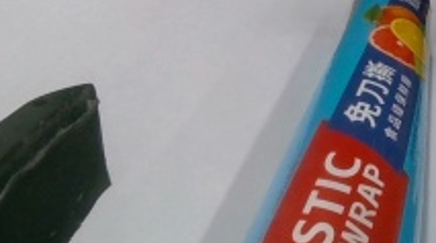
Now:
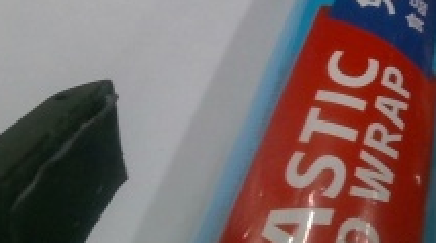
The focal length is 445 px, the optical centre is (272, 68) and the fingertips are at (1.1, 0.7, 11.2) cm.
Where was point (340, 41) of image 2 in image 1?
[334, 145]
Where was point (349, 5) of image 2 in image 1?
[342, 119]
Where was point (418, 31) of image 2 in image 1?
[393, 140]
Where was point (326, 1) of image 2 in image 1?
[326, 116]
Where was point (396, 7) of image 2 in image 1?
[376, 122]
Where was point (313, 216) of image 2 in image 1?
out of view
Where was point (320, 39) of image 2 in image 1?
[320, 143]
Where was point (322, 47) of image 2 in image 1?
[321, 149]
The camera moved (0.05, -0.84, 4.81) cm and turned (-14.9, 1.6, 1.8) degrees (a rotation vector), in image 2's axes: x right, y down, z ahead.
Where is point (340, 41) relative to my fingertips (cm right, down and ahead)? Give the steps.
Match in image 1: (334, 145)
Lens distortion: small
With the camera's turn undone = (334, 145) rotated by (14.9, -1.6, -1.8) degrees = (321, 27)
Shift in x = 321 - 340 = -19 px
Pixels from centre = 321 - 272 = 49 px
Depth = (focal length * move right - pixels from centre * move ahead) / shift = (445 * 0.05 - 49 * 4.81) / (-19) = (22.25 - 235.69) / (-19) = -213.44 / (-19) = 11.2 cm
Right of the camera = (x - centre x) * depth / focal length = (340 - 272) * 11.2 / 445 = 1.7 cm
Down from the camera = (y - centre y) * depth / focal length = (41 - 68) * 11.2 / 445 = -0.7 cm
From the fingertips = (right, down, depth) - fingertips = (1.7, -0.7, 11.2) - (1.1, 0.7, 11.2) = (0.6, -1.4, 0.0) cm
Is that point where the fingertips would close? maybe
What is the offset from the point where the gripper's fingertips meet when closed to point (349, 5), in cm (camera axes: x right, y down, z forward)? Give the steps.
Match in image 1: (342, 119)
Lens distortion: small, but there's too little parallax to triangulate reliably
Depth ~ 12.9 cm
Right of the camera = (x - centre x) * depth / focal length = (349 - 272) * 12.9 / 445 = 2.2 cm
Down from the camera = (y - centre y) * depth / focal length = (5 - 68) * 12.9 / 445 = -1.8 cm
From the fingertips = (right, down, depth) - fingertips = (2.2, -1.8, 12.9) - (1.1, 0.7, 11.2) = (1.1, -2.5, 1.7) cm
Is that point where the fingertips would close? no
